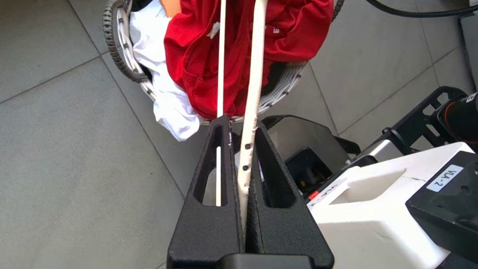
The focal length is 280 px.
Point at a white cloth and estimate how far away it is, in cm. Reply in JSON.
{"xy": [177, 116], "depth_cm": 46.7}
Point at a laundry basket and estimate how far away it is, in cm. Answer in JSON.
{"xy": [116, 4], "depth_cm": 40.5}
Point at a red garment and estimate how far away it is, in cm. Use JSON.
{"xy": [300, 4], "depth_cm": 49.2}
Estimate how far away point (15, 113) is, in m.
0.678
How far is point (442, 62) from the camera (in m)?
1.234
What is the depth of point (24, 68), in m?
0.677
